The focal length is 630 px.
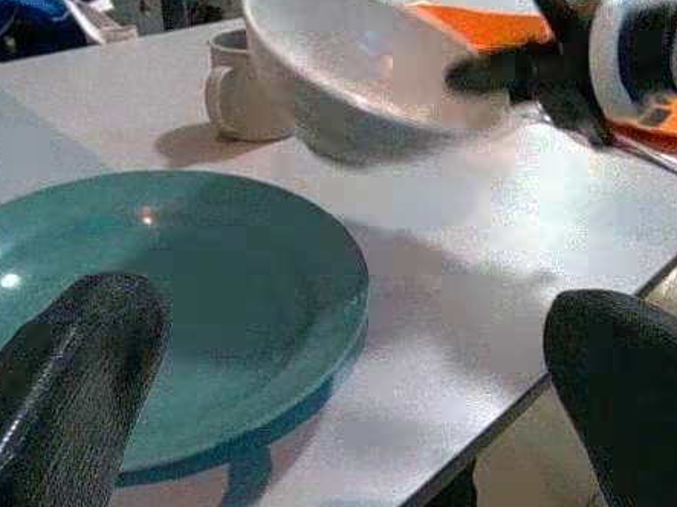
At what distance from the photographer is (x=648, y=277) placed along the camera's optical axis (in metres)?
0.384

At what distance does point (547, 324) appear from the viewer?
10.6 cm

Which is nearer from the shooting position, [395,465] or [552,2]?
[395,465]

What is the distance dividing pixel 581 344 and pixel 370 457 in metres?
0.179

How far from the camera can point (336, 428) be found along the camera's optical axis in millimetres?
268

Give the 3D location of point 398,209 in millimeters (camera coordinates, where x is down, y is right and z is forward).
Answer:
(-29, 41, 428)

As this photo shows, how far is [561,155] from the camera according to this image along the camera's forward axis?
525mm

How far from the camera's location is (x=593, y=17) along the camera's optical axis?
0.315m

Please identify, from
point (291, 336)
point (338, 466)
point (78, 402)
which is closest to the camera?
point (78, 402)

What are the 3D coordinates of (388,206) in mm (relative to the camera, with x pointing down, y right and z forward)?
(-32, 35, 431)

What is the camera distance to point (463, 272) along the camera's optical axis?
0.372m

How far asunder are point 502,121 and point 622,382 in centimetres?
28.2

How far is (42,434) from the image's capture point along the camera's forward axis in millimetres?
61

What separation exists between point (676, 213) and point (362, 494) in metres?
0.333

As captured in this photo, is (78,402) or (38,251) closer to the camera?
(78,402)

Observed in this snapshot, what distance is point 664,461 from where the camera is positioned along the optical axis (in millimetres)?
76

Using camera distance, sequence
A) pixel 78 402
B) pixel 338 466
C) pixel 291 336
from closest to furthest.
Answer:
1. pixel 78 402
2. pixel 338 466
3. pixel 291 336

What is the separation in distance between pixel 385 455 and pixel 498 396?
6.6 cm

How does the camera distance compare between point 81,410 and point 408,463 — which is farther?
point 408,463

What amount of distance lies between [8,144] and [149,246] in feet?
0.807

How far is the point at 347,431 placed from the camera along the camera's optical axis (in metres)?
0.268

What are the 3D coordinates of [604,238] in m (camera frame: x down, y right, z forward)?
(-0.009, 0.173, 0.416)

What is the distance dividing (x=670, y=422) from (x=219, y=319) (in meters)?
0.248
